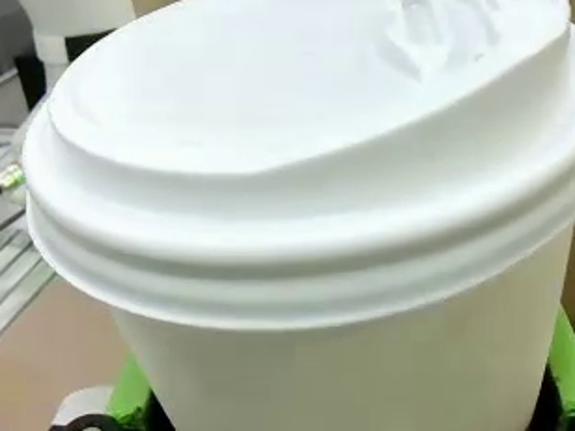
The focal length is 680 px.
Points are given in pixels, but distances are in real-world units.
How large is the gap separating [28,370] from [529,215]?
299 mm

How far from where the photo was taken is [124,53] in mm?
93

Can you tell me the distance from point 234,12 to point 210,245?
4.6 centimetres

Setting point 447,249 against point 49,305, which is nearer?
point 447,249

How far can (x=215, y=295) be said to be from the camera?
69 mm

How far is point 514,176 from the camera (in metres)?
0.067

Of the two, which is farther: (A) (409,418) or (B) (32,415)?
(B) (32,415)

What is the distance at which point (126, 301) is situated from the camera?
0.245 feet

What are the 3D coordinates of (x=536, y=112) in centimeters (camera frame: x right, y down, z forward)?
(2.7, -1.1, 7.1)

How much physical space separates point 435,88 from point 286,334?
1.20 inches

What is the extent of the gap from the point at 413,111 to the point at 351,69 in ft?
0.043

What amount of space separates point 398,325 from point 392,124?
23 millimetres

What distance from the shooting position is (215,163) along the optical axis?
67 mm

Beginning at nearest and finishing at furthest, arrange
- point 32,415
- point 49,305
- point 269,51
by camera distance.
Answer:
point 269,51 → point 32,415 → point 49,305

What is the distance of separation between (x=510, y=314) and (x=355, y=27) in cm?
4.2

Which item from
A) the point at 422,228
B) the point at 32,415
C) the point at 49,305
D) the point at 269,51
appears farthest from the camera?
the point at 49,305

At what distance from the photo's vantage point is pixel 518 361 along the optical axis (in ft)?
0.294

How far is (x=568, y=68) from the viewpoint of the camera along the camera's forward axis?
76 millimetres

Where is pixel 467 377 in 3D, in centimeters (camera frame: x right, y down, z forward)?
(2.3, 2.1, 8.4)

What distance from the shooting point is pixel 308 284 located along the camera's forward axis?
66mm

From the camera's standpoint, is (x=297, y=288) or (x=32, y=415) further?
(x=32, y=415)

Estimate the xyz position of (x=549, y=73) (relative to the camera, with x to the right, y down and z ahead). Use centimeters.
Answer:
(2.9, -1.6, 7.1)

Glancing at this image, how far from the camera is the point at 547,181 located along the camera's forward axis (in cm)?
6.8
